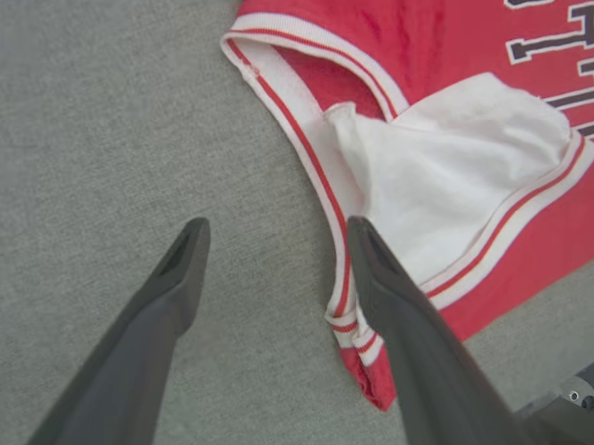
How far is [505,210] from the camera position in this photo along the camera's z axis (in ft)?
0.620

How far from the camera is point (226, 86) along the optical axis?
0.539 ft

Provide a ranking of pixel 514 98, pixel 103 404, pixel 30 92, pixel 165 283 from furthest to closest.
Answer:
pixel 514 98
pixel 30 92
pixel 165 283
pixel 103 404

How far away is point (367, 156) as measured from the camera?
151mm

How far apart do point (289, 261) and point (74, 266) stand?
0.337ft

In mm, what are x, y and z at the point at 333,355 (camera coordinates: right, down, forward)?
(19, 68, 182)

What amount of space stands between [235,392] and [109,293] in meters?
0.078

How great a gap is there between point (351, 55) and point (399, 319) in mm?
133

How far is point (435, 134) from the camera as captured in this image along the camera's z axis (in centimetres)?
16.7

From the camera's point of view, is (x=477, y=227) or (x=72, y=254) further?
(x=477, y=227)

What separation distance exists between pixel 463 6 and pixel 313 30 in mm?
87

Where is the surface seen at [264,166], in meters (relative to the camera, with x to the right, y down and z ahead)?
(-0.016, -0.028, 0.168)

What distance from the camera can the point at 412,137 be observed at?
0.530ft

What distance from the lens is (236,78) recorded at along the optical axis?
16.5 cm

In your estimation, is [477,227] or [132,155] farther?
[477,227]

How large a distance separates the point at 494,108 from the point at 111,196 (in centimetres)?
18.7

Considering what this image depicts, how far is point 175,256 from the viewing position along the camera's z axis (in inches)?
3.44

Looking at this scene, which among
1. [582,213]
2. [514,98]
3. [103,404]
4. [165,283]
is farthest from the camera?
[582,213]

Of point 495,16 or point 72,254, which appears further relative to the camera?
point 495,16

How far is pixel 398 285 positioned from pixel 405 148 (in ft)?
0.313

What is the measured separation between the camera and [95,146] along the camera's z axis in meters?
0.154

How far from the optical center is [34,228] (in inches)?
5.94

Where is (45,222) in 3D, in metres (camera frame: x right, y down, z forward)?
(-0.118, 0.000, 0.152)
